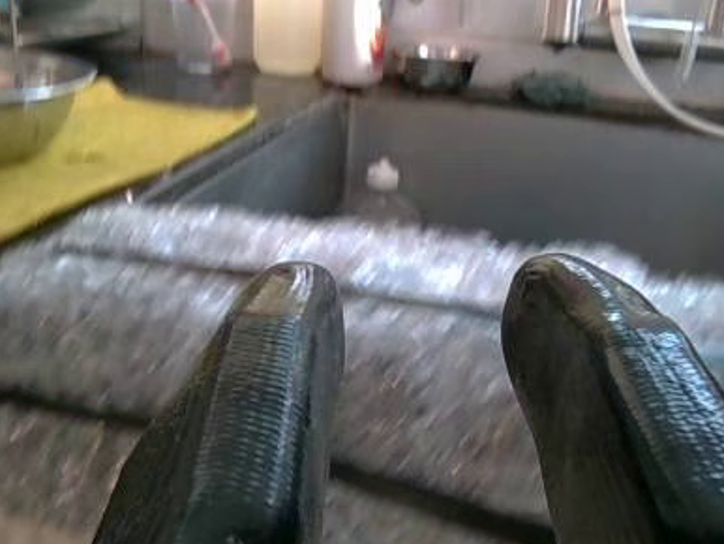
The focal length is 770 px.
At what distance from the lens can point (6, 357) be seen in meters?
0.259

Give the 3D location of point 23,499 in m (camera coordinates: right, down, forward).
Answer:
(-0.116, 0.078, 0.263)

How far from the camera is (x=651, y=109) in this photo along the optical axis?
67.0cm

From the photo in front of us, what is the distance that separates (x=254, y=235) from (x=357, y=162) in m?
0.462

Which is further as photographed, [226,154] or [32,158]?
[226,154]

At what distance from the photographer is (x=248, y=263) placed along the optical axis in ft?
0.878

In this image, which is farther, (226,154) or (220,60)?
(220,60)

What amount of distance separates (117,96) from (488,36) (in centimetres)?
36.5

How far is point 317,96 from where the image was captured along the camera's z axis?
669 mm

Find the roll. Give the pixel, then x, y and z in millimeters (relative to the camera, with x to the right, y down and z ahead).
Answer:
(387, 332), at (8, 18, 231)

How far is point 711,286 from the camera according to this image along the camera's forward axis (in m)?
0.272

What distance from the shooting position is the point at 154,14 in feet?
2.532

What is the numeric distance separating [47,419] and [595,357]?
0.780 feet

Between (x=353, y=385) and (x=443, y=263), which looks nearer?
(x=353, y=385)

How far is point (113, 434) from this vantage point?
0.852 feet

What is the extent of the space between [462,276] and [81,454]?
0.474 feet

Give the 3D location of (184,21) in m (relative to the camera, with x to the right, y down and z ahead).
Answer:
(-0.174, -0.247, 0.730)

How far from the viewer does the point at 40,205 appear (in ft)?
1.133
